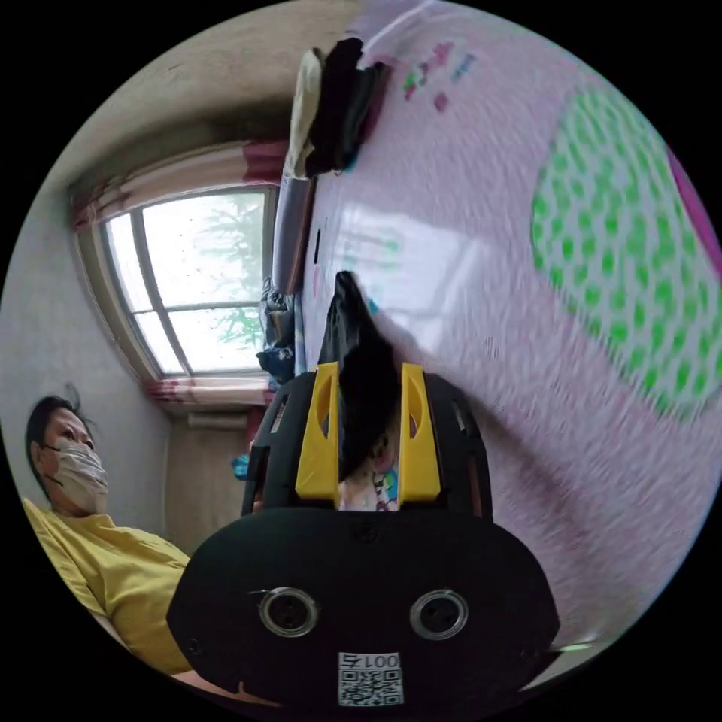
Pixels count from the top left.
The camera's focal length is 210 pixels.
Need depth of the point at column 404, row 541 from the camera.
roughly 4.2 cm
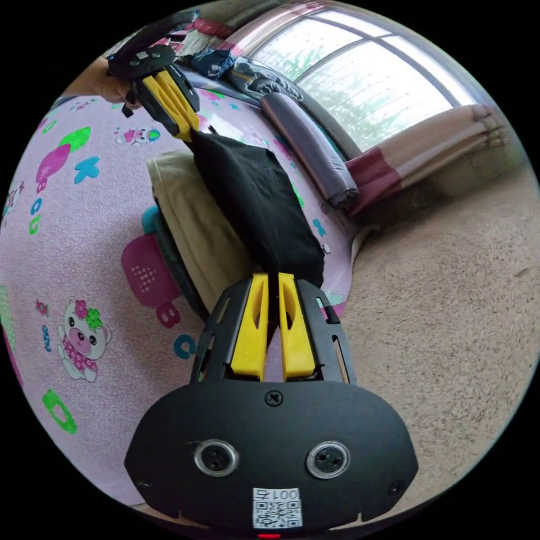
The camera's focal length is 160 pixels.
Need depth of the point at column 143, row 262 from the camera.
roughly 23.2 cm
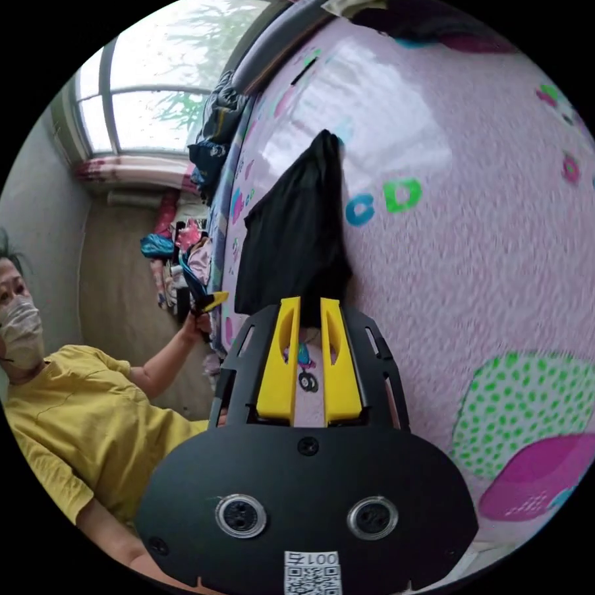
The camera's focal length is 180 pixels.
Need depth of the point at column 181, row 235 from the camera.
roughly 145.7 cm
